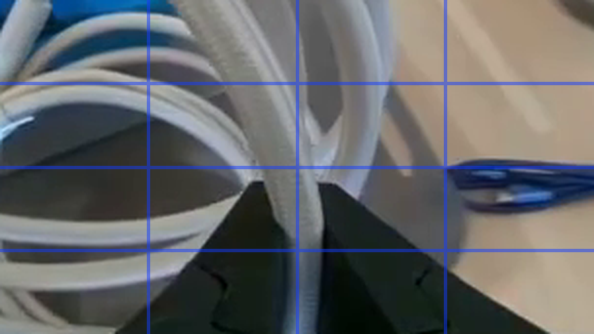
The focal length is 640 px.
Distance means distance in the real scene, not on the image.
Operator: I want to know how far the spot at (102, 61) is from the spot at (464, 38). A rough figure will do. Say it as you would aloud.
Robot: Twenty centimetres
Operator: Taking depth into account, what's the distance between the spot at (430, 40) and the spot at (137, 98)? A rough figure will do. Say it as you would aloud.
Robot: Eighteen centimetres
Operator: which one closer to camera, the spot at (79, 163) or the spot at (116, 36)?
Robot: The spot at (116, 36)
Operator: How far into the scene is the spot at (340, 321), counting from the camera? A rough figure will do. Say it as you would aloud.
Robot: Eight centimetres
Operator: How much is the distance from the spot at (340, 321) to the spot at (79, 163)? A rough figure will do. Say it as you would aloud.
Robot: Twenty-five centimetres
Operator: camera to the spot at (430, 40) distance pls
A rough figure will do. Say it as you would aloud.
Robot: Thirty-four centimetres
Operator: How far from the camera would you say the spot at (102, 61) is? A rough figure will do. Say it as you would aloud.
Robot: Twenty-three centimetres
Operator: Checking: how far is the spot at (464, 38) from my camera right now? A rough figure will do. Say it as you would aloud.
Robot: Thirty-five centimetres
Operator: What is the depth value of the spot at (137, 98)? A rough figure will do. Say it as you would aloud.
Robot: Twenty-two centimetres
